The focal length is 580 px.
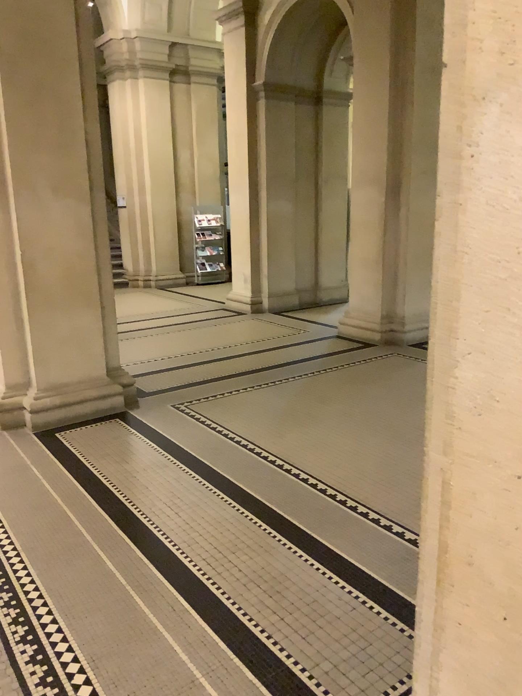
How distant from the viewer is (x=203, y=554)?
2686 millimetres

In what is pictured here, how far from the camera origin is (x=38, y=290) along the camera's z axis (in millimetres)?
4215

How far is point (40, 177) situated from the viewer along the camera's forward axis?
4.05 metres

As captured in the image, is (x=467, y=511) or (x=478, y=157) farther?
(x=467, y=511)

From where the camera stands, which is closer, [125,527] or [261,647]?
[261,647]

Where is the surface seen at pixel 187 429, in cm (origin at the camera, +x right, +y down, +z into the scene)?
(-53, 65, 421)

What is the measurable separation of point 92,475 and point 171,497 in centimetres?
58

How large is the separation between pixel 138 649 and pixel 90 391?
266cm

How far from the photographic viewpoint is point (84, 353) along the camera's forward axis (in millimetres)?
4500

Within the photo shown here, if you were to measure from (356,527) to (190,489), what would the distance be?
98 cm

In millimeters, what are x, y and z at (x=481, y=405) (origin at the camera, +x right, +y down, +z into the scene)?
(384, 112, 1002)

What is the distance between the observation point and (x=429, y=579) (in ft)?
3.87

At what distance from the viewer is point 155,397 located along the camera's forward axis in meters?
4.86

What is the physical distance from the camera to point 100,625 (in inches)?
88.3

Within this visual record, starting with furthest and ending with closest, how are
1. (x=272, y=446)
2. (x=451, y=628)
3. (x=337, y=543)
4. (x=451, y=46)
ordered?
1. (x=272, y=446)
2. (x=337, y=543)
3. (x=451, y=628)
4. (x=451, y=46)

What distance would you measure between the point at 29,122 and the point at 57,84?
0.34m

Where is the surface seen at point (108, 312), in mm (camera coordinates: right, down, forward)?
(-1233, -226, 4711)

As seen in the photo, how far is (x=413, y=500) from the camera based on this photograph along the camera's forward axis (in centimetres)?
314

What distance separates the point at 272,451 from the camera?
3.80 meters

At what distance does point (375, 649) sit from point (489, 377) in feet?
5.02

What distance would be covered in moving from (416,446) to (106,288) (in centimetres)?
266

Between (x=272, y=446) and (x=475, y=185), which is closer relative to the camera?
(x=475, y=185)

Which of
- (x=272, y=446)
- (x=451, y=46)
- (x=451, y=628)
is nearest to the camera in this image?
(x=451, y=46)
